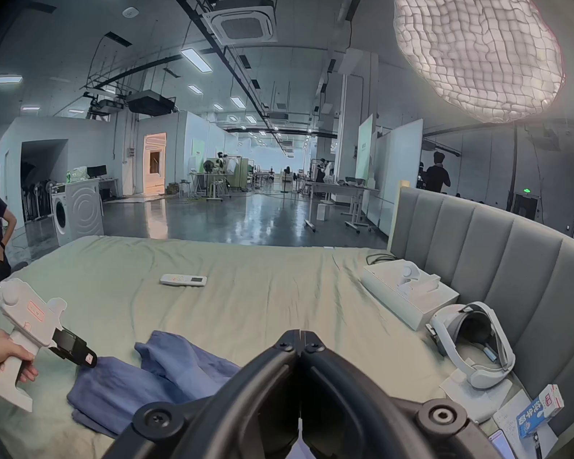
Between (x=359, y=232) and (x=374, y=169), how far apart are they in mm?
1464

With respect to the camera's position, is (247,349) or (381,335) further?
(381,335)

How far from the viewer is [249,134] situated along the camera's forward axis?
22.043ft

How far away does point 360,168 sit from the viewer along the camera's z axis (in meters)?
4.041

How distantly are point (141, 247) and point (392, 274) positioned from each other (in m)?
1.104

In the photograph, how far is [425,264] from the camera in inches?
26.89

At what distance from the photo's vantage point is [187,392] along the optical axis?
0.248m

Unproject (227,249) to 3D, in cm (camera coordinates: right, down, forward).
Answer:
(-27.3, 9.1, 91.5)

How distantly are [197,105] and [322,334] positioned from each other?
331.00 inches

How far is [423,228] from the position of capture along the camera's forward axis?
71.5 centimetres

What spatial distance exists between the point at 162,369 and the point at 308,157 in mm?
7132

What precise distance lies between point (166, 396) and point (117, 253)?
2.708ft

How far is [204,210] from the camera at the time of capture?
14.449 feet

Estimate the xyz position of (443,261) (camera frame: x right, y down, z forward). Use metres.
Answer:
(0.549, 0.102, 0.579)

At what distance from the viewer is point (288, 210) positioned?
15.041 ft

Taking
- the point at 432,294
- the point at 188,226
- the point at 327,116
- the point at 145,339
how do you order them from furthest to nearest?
1. the point at 327,116
2. the point at 188,226
3. the point at 432,294
4. the point at 145,339

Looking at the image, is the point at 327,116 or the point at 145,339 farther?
the point at 327,116

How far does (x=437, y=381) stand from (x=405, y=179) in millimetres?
2846

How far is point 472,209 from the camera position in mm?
467

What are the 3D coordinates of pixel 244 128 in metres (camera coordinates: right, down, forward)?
(-1.528, -3.618, 6.760)

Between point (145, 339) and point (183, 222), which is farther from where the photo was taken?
point (183, 222)

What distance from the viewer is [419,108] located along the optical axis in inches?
205.29

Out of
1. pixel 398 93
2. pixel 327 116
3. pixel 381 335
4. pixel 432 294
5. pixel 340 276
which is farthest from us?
pixel 327 116
